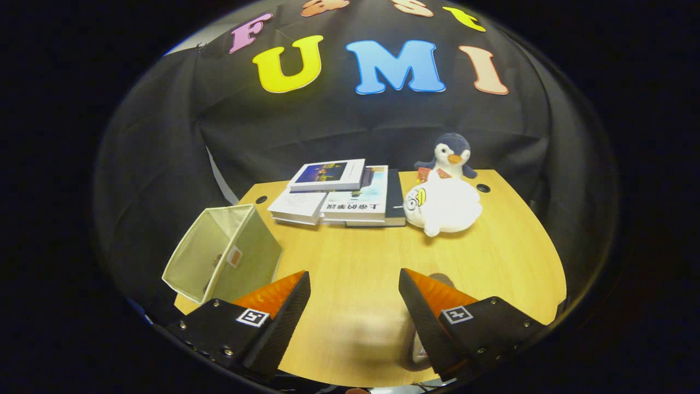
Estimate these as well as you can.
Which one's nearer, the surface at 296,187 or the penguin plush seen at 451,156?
The penguin plush seen at 451,156, I think.

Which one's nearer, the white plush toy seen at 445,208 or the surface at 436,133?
The white plush toy seen at 445,208, I think.

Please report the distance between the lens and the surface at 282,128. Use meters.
Close to 0.684 m.

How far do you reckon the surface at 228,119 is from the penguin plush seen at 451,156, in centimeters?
~98.1 cm

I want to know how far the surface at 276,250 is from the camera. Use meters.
About 0.413 m from the camera.

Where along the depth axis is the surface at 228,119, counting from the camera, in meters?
I'd say 0.633 m.

